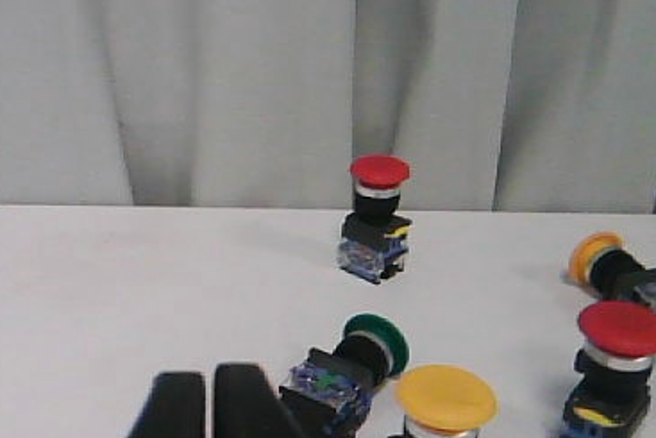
For my lab report, what is the width of the yellow button seen at [438, 395]?
1.4 in

From where this photo was taken, how far away is the red cap seen at [621, 328]?
15.3 in

the depth at the yellow button seen at [438, 395]?
13.4 in

How much distance lies between the red cap seen at [621, 328] and the yellow button seen at [438, 395], point to point?
4.1 in

